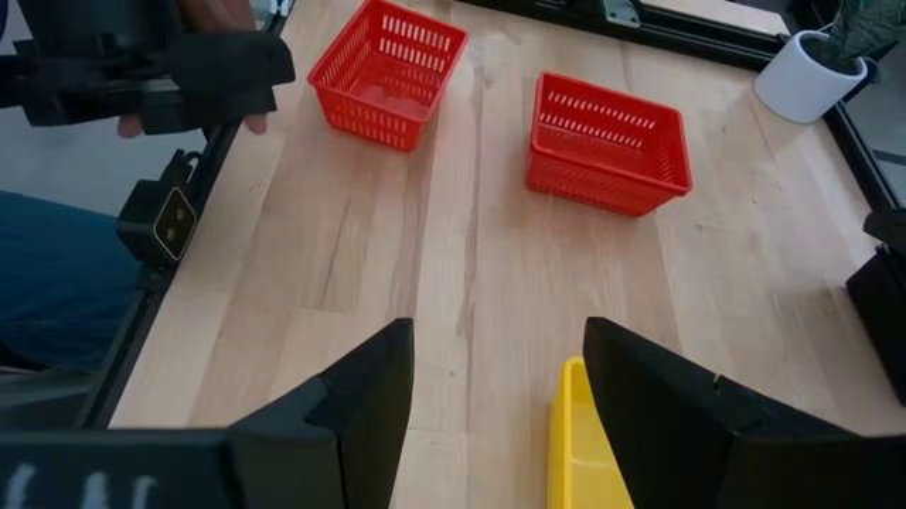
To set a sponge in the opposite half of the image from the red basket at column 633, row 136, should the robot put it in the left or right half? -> left
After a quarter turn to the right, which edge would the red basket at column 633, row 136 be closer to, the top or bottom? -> bottom
